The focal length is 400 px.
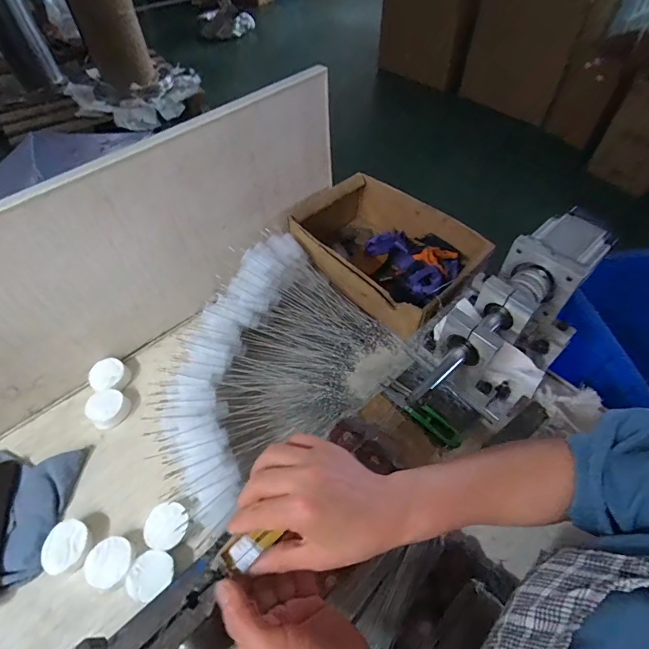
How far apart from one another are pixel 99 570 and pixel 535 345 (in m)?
0.580

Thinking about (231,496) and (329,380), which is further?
(329,380)

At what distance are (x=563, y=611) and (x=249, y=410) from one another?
35.5 centimetres

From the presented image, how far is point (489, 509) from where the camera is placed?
314 mm

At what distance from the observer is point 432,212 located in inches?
26.08

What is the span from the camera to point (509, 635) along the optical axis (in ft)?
0.876

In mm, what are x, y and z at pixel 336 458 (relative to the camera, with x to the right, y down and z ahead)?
(10, 107, 318)

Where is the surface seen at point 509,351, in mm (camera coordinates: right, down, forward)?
(223, 33, 478)

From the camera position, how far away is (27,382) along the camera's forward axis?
0.517m

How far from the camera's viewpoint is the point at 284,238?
615 mm

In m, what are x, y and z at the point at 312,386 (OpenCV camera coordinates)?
(-0.016, 0.086, 0.548)

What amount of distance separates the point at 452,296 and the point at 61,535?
55.3 cm

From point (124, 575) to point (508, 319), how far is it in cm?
50.0

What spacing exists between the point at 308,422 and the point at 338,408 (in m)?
0.048

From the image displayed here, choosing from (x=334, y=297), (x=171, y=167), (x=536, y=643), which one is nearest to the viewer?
(x=536, y=643)

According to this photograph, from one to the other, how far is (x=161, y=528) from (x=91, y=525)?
9.4 cm

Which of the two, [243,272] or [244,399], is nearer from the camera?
[244,399]

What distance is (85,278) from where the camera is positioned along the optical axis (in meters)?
0.486

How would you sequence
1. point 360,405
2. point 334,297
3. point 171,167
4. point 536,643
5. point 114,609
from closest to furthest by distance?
1. point 536,643
2. point 114,609
3. point 171,167
4. point 360,405
5. point 334,297

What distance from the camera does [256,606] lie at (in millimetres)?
301

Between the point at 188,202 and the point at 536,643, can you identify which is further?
the point at 188,202

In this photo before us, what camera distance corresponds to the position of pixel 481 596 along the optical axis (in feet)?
1.326

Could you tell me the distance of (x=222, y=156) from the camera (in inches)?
20.91
